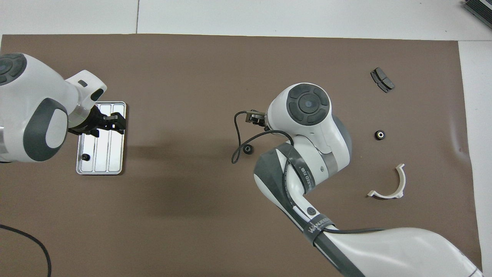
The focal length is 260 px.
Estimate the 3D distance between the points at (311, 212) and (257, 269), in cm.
51.3
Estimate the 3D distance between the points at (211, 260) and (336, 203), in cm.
43.7
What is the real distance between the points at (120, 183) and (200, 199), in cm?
26.0
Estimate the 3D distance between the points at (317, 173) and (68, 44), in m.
0.97
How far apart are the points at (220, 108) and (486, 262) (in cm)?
97.9
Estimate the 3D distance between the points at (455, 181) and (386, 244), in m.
0.71
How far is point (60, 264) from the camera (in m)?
0.81
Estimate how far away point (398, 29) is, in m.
0.94
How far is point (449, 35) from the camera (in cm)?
93.7
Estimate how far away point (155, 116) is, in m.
0.89
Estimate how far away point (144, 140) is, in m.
0.88
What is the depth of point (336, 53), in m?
0.93
